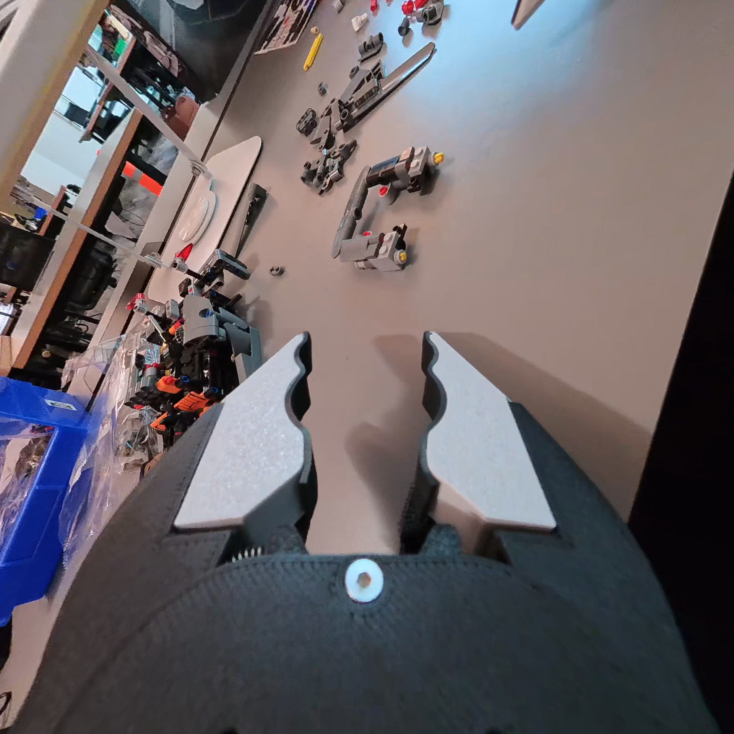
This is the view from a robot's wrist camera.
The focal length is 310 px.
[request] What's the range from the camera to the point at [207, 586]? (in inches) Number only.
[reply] 1.9
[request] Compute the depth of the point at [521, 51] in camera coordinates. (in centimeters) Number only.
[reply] 17.6
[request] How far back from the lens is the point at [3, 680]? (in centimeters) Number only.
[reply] 34.8
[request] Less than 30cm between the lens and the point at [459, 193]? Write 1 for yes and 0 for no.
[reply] 1
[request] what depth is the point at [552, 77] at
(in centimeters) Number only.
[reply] 15.9
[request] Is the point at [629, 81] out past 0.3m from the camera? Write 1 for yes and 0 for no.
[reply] 0
